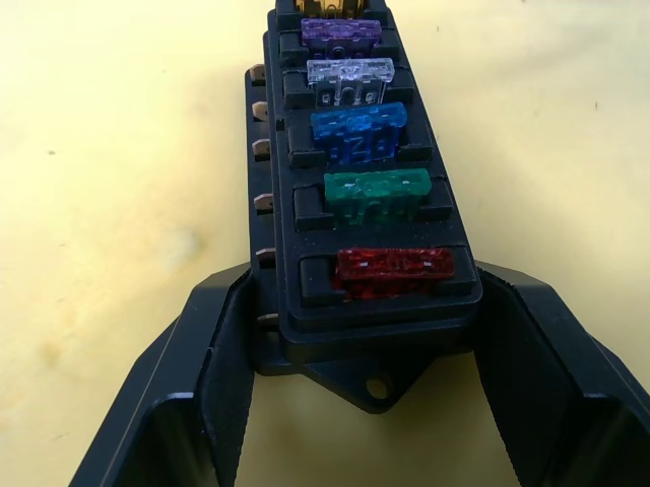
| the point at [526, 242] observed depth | 11.4cm |
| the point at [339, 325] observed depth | 7.5cm |
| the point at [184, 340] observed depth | 6.4cm |
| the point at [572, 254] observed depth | 11.3cm |
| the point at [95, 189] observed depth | 12.1cm |
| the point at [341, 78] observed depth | 9.8cm |
